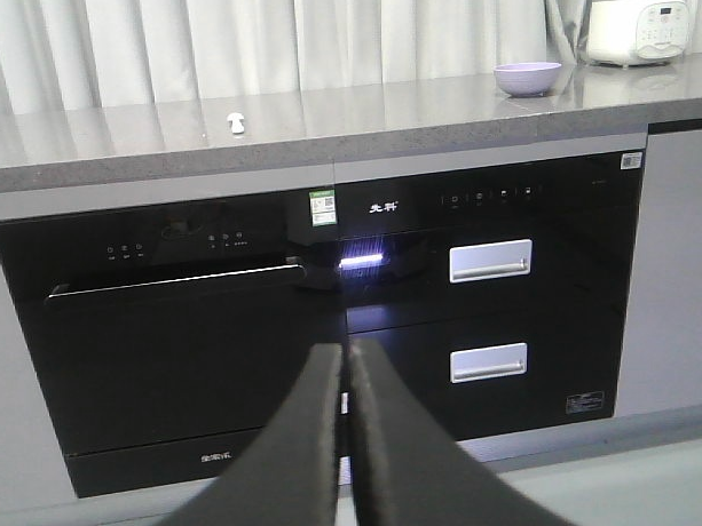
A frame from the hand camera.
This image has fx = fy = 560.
Query: What's the range from the camera to point 639,478?
Result: About 131 cm.
Query: Please compare point 496,453 and point 41,299 and say which is nearer to the camera.
Result: Point 41,299, it seems.
Query: Kindly provide the distance between point 41,299 and point 380,280.
Result: Around 61 cm.
